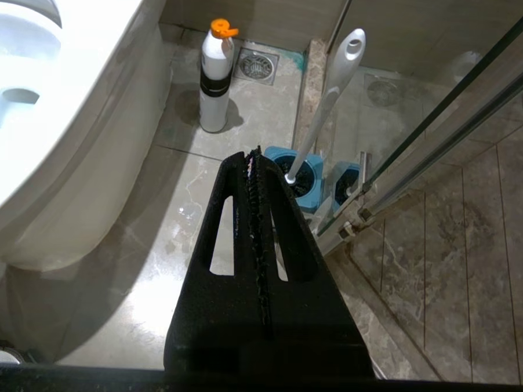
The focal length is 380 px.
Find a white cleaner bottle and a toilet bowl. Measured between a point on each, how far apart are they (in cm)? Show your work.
White cleaner bottle: pixel (218, 47), depth: about 61.8 cm
Toilet bowl: pixel (4, 79), depth: about 56.7 cm
Gap across the image: about 33.3 cm
Depth gap = 61.8 - 56.7 = 5.1 cm
Distance = sqrt(gap across the image^2 + depth gap^2) = sqrt(33.3^2 + 5.1^2) = 33.7 cm
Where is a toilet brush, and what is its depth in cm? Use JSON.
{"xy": [300, 164], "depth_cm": 55.7}
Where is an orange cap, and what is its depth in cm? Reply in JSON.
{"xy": [221, 24], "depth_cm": 60.4}
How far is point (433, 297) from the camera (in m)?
0.652
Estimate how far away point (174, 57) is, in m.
0.896
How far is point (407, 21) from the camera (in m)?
0.761
